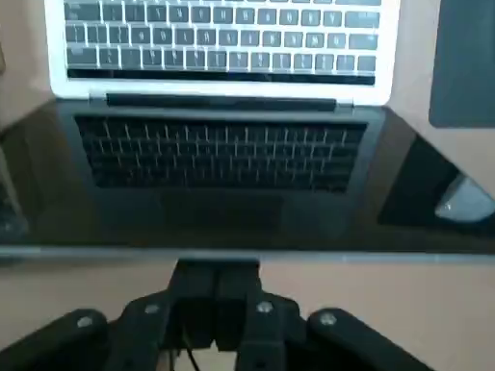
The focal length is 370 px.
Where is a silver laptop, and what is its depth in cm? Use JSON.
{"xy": [256, 7], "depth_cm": 32.0}
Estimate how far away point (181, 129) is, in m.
0.277
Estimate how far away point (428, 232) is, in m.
0.162
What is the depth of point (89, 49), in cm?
32.5
